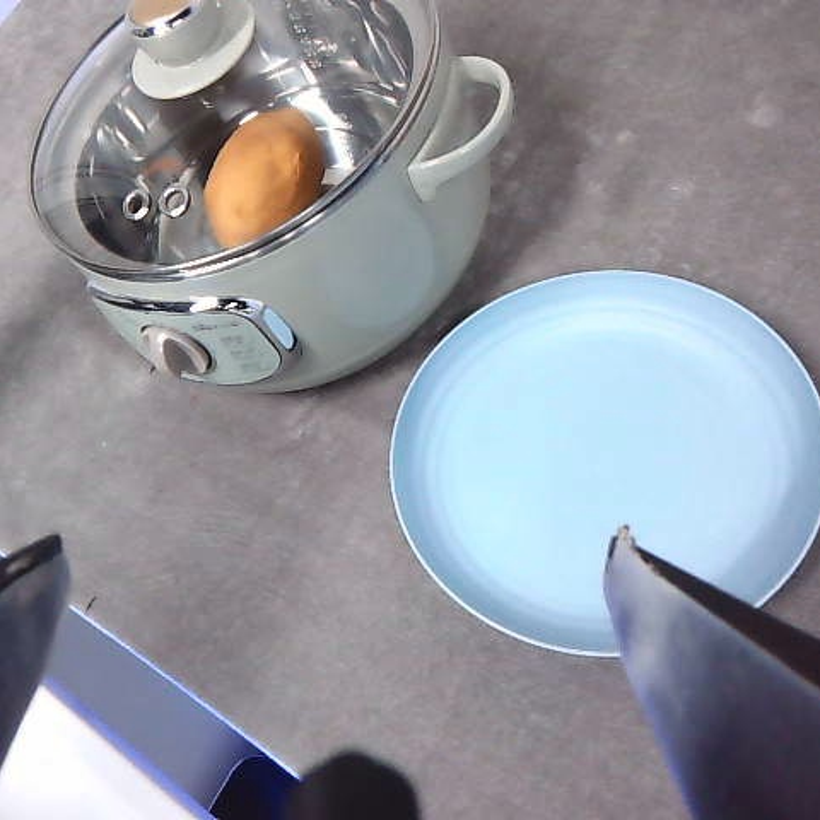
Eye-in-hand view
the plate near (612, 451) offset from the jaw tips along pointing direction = 236 millimeters
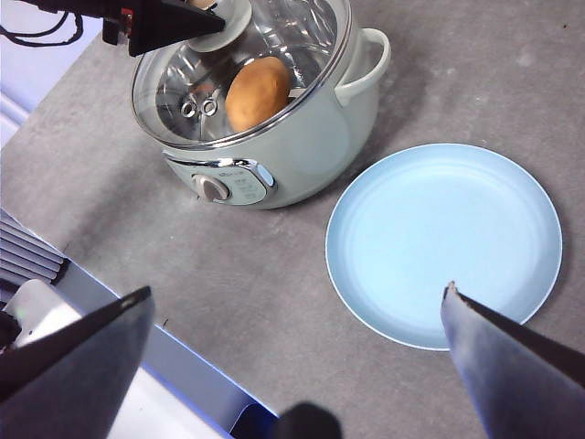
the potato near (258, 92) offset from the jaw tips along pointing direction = 328 millimeters
